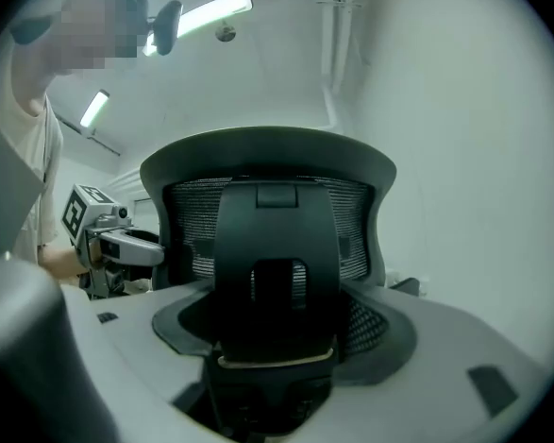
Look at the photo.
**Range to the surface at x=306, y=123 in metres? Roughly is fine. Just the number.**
1.7

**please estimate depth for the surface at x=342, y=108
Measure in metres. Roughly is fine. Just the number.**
1.5

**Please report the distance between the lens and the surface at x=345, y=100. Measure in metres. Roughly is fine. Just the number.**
1.4

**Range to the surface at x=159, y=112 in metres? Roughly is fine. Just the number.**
1.5

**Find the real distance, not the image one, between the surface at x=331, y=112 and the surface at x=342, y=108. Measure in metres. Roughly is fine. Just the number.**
0.7

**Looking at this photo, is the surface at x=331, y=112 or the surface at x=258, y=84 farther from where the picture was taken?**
surface at x=258, y=84

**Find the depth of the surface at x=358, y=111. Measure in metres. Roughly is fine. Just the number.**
1.3

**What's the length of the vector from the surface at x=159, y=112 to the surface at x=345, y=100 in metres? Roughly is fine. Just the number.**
2.9

